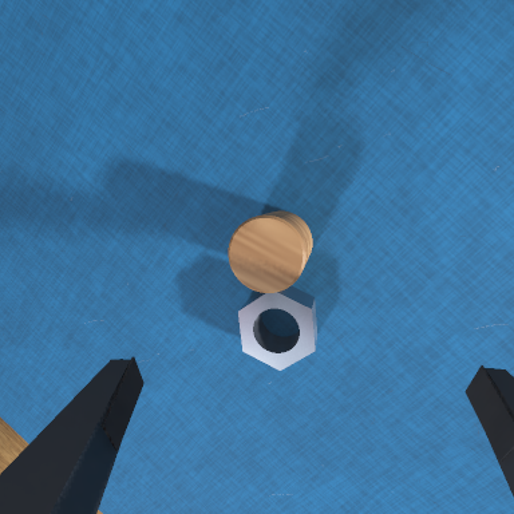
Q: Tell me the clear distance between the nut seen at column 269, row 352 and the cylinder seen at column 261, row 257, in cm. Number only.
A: 0.4
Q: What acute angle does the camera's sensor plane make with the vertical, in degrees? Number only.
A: 73
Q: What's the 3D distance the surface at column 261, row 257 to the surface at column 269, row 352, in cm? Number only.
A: 5.8
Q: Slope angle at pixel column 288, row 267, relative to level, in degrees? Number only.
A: 0
